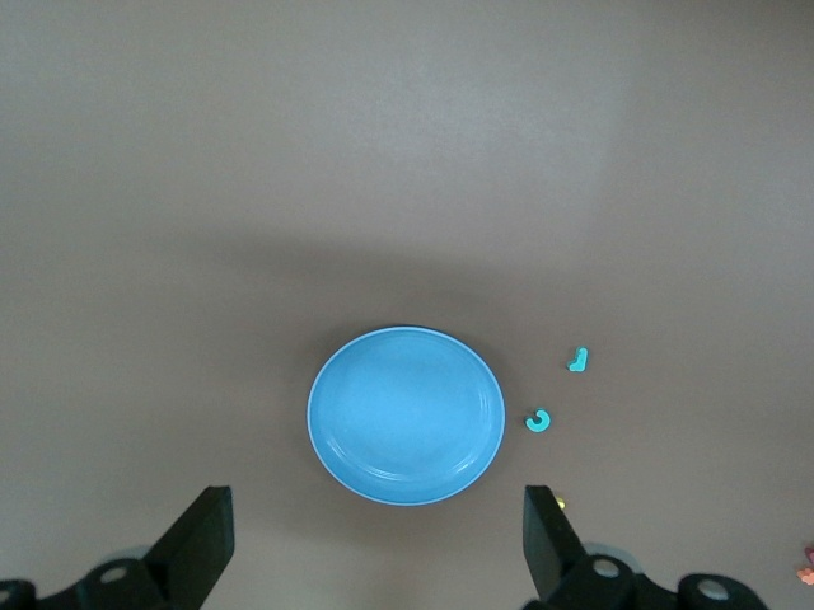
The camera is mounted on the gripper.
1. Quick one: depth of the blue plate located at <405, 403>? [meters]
0.511
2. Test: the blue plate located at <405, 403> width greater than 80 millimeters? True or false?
true
